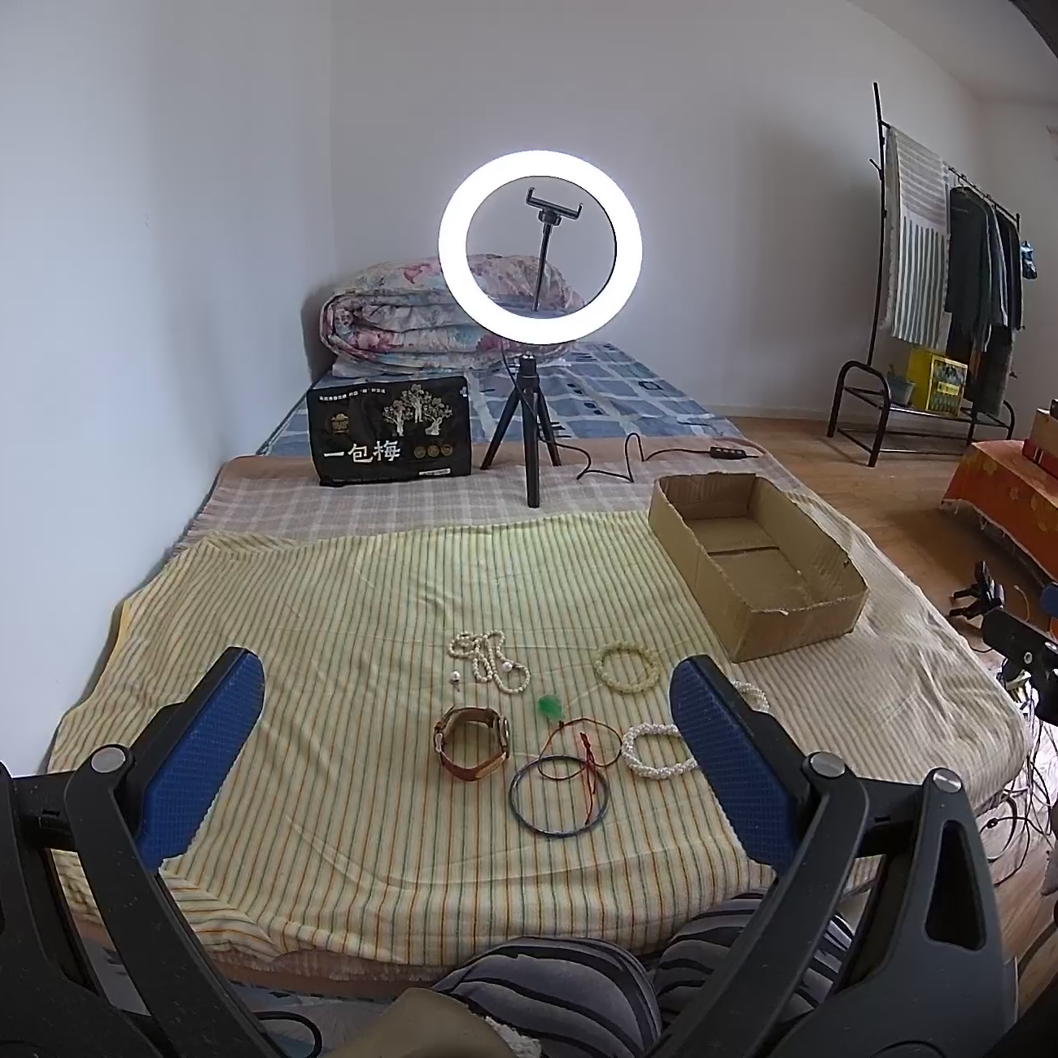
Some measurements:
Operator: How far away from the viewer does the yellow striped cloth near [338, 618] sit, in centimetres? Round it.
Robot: approximately 48 cm
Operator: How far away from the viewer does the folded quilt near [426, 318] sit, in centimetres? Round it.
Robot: approximately 131 cm
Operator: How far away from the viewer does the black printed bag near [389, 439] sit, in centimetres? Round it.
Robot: approximately 72 cm
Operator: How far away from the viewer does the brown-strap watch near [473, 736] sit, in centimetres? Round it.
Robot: approximately 36 cm
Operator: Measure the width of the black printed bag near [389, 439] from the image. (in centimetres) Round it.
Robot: approximately 15 cm
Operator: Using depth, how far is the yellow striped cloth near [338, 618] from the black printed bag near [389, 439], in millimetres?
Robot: approximately 320 mm
